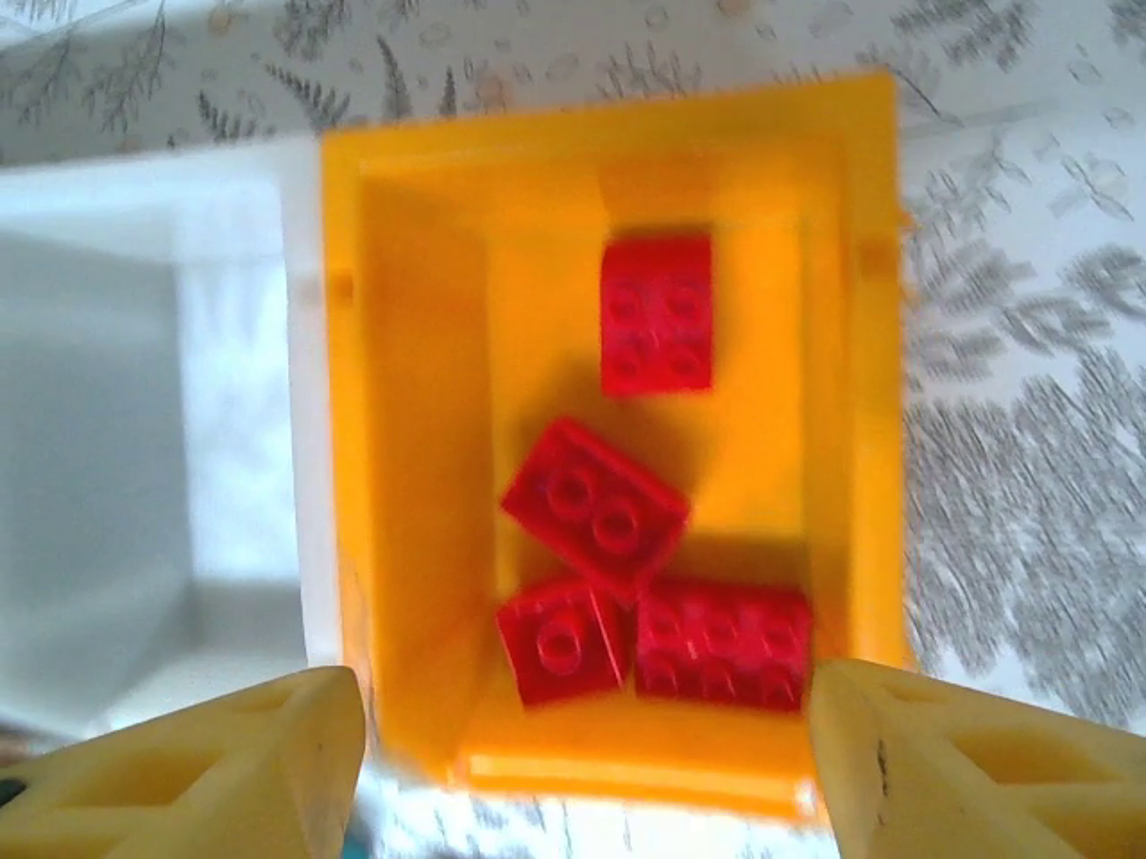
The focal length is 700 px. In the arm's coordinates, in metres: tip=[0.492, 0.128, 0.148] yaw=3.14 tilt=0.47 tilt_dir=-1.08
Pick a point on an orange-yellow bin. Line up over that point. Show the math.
Orange-yellow bin: at (412, 392)
Going straight down, the gripper lands at: (671, 543)
Offset right in the picture ≈ -0.059 m
Offset up in the picture ≈ 0.044 m
Picture right, in the arm's axes = (cos(yaw), sin(yaw)) = (cos(3.14), sin(3.14)) = (-1.000, 0.002)
Picture up, in the arm's axes = (-sin(yaw), cos(yaw)) = (-0.002, -1.000)
Move = offset right * picture right + offset up * picture up = -0.059 * (-1.000, 0.002) + 0.044 * (-0.002, -1.000) = (0.059, -0.044) m
Goal = tip + move = (0.492, 0.128) + (0.059, -0.044) = (0.551, 0.084) m
Length of the move = sqrt(0.059^2 + (-0.044)^2) = 0.074 m
Lined up already (within 0.02 m)? 0.074 >= 0.02, so no
